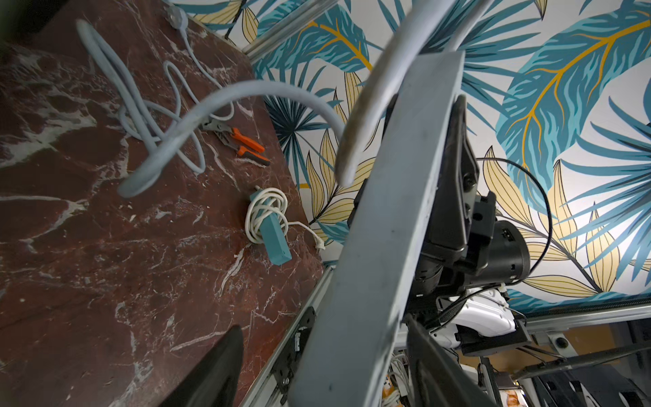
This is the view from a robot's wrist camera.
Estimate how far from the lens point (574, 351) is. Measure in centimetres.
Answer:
Maybe 60.4 centimetres.
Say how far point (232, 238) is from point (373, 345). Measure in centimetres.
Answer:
roughly 42.8 centimetres
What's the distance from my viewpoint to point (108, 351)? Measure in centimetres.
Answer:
Close to 24.5 centimetres.
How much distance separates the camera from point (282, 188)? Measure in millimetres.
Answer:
Point (282, 188) sits about 693 millimetres away.
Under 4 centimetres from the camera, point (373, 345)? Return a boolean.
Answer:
False
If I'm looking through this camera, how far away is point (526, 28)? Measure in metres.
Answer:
0.556 metres, roughly.
